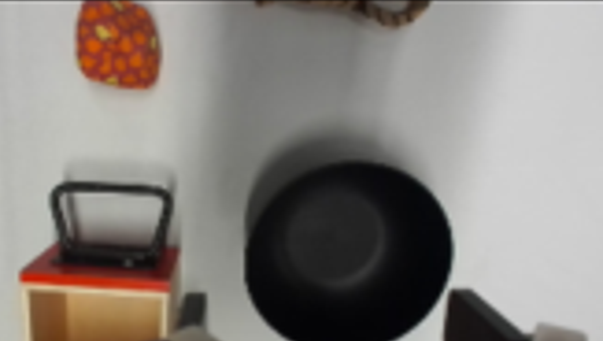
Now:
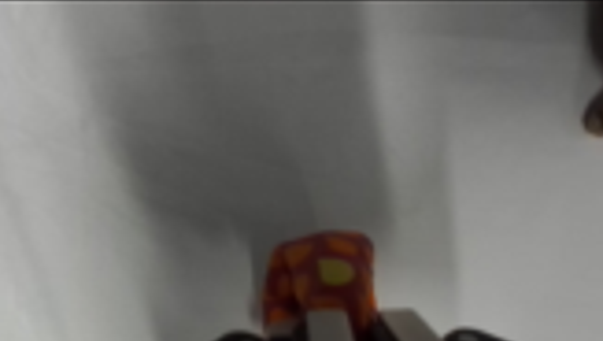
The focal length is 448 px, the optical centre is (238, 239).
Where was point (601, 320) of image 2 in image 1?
[248, 105]
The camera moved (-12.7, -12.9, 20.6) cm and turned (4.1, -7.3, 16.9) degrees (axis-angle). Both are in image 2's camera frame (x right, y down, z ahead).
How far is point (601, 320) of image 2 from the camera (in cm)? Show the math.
In image 1: (248, 105)
Lens distortion: small
With the camera's turn undone = (248, 105) rotated by (-4.1, 7.3, -16.9) degrees = (270, 133)
Shift in x = 270 − 601 = -331 px
Pixels from centre = 270 − 238 = 32 px
Depth = (focal length × move right − pixels from centre × move ahead) ÷ shift = (448 × (-12.7) − 32 × 20.6) ÷ (-331) = (-5689.6 − 659.2) ÷ (-331) = -6348.8 ÷ (-331) = 19.2 cm
